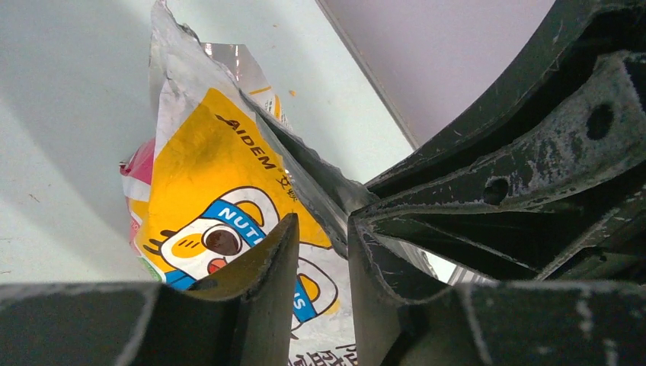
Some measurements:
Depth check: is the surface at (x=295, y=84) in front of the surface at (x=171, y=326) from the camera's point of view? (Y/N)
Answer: N
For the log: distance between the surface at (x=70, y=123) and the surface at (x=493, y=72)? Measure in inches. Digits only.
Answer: 22.4
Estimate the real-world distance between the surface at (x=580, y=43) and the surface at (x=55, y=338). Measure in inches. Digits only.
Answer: 4.7
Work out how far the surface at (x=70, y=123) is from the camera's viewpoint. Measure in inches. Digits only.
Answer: 12.7
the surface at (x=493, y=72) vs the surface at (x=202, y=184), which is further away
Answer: surface at (x=493, y=72)
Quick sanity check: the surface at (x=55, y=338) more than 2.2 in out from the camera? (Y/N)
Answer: N
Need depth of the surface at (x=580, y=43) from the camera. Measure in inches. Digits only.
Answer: 3.4
